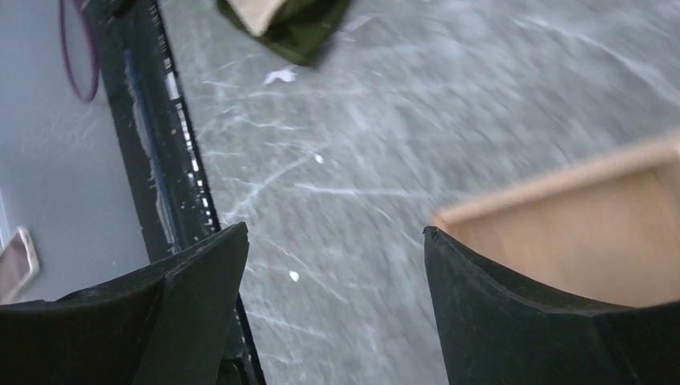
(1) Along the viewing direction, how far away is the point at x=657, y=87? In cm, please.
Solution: 18.7 centimetres
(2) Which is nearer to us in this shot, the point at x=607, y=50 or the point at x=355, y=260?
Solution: The point at x=607, y=50
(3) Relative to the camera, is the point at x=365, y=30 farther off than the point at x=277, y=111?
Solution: No
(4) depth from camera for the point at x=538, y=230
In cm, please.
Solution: 21.5 centimetres
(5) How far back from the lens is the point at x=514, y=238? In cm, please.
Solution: 22.2 centimetres
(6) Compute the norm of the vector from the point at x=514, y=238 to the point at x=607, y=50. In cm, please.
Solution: 12.0 centimetres
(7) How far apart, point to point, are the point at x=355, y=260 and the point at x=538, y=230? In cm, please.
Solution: 13.3 centimetres
